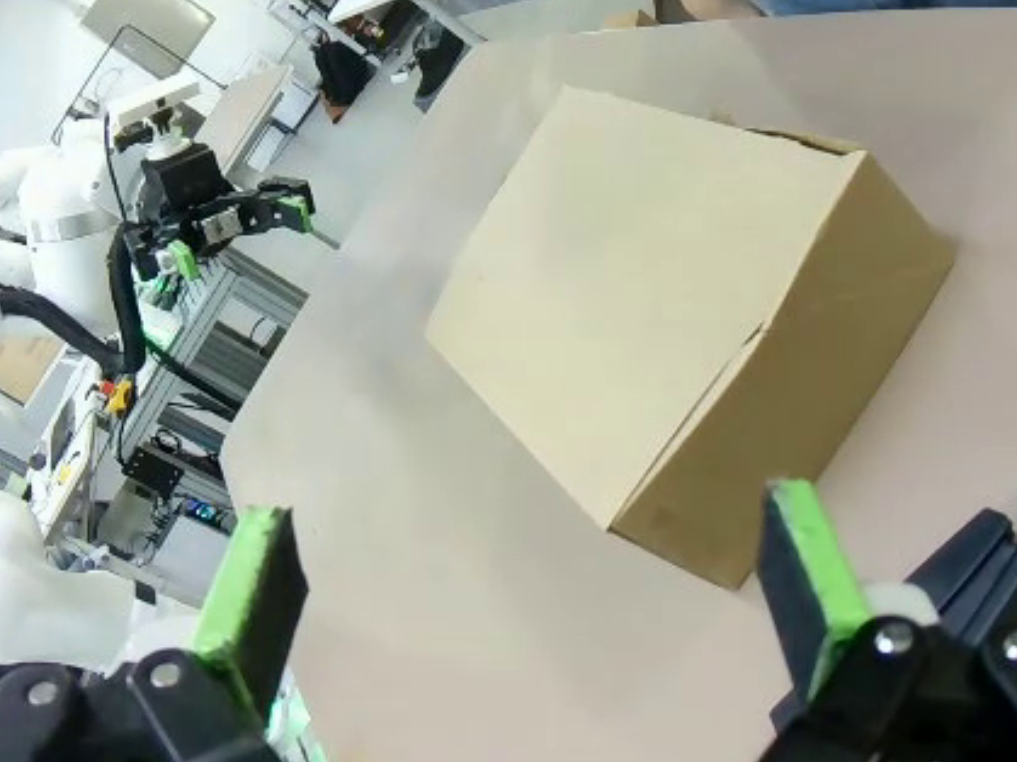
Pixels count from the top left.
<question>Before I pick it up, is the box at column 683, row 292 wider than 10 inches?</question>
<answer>No</answer>
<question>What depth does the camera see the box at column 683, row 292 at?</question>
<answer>14.7 inches</answer>
